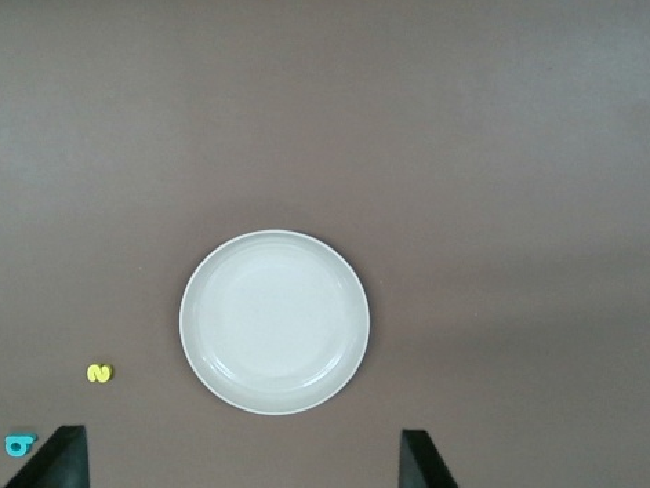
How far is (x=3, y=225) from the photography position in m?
0.549

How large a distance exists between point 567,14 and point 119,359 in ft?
1.940

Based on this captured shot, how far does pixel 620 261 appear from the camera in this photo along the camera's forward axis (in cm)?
58.5

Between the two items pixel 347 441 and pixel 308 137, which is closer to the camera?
pixel 308 137

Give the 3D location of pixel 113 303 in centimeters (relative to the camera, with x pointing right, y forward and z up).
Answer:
(-23.0, 56.5, -6.5)

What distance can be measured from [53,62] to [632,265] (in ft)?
2.112

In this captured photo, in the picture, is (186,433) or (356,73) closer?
(356,73)

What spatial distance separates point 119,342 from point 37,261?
0.125 m

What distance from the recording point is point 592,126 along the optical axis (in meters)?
0.568

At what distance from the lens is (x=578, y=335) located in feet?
1.943

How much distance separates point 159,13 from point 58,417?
17.84 inches

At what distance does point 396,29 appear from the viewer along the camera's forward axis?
1.794 feet

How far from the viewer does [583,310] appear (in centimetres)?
58.9

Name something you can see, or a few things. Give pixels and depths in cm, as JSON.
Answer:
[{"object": "beige plate", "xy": [276, 320], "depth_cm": 57.3}]

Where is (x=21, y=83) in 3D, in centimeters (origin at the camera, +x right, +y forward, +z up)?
(-31.7, 53.2, 16.8)

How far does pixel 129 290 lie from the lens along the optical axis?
564 mm

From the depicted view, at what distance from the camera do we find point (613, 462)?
0.608 m

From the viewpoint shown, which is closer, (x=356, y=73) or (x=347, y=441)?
(x=356, y=73)
